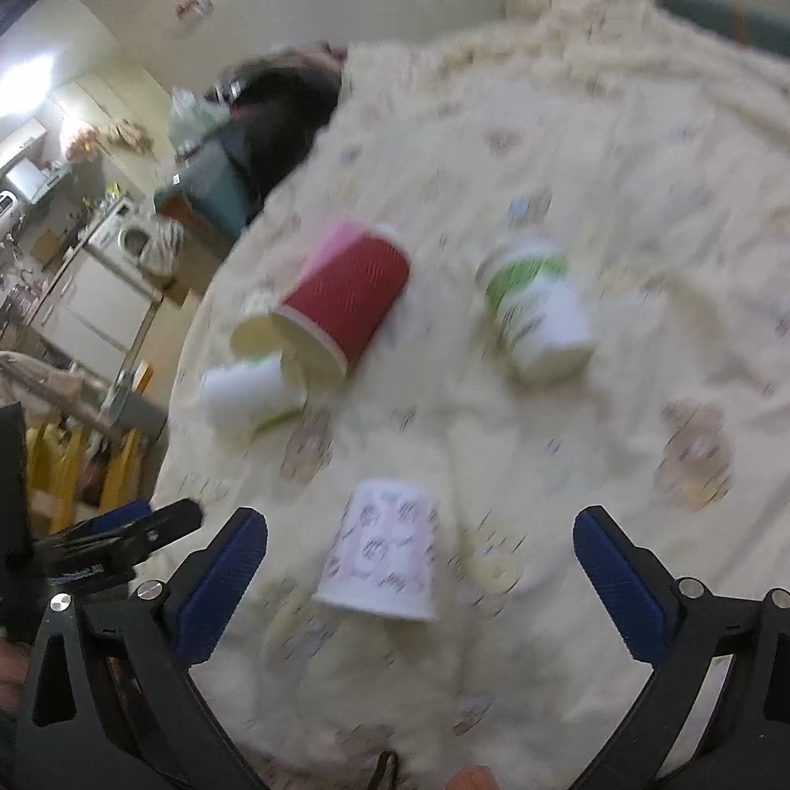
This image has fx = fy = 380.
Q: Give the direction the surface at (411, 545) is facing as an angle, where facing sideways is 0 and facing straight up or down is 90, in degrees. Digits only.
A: 35
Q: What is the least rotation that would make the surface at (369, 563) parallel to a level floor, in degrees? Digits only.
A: 21
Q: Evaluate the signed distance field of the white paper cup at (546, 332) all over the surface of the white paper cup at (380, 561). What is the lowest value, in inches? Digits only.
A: 3.8
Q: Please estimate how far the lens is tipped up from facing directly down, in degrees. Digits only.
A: 42
